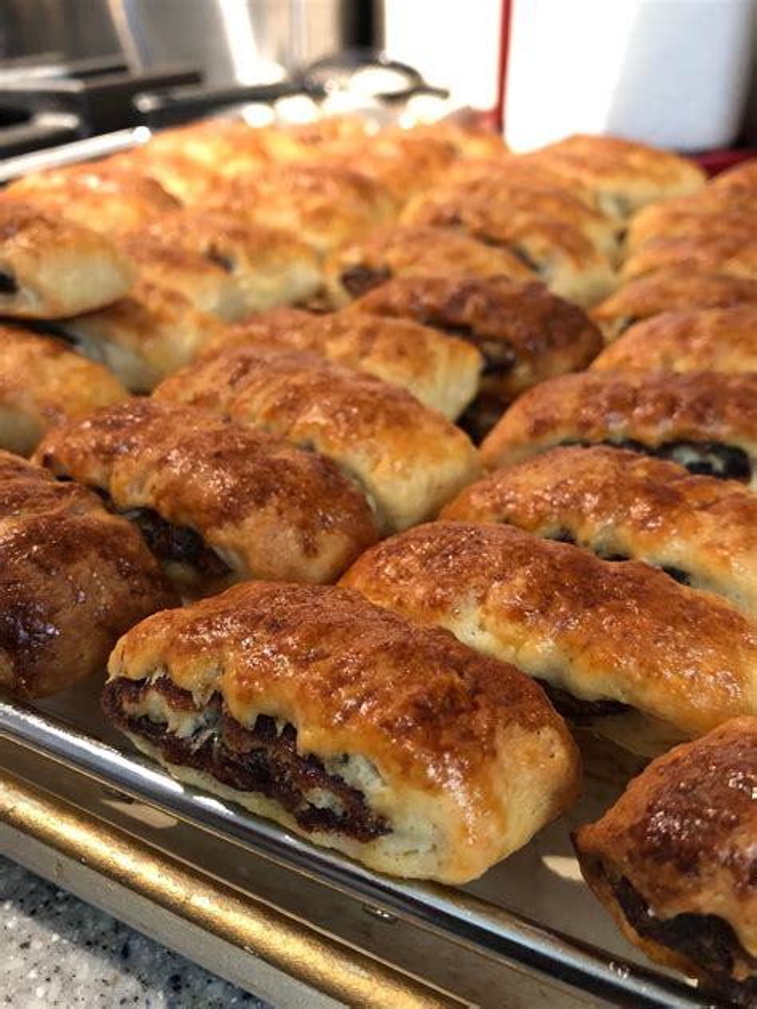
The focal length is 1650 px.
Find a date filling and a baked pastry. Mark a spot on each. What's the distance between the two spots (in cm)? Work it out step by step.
Date filling: at (246, 757), depth: about 24.2 cm
Baked pastry: at (347, 727), depth: about 23.4 cm
Difference in the image plane: about 1.6 cm
Depth difference = 24.2 - 23.4 = 0.8 cm
Straight-line distance = sqrt(difference in the image plane^2 + depth difference^2) = sqrt(1.6^2 + 0.8^2) = 1.8 cm
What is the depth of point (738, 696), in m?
0.252
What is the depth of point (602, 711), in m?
0.261
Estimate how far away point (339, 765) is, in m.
0.236
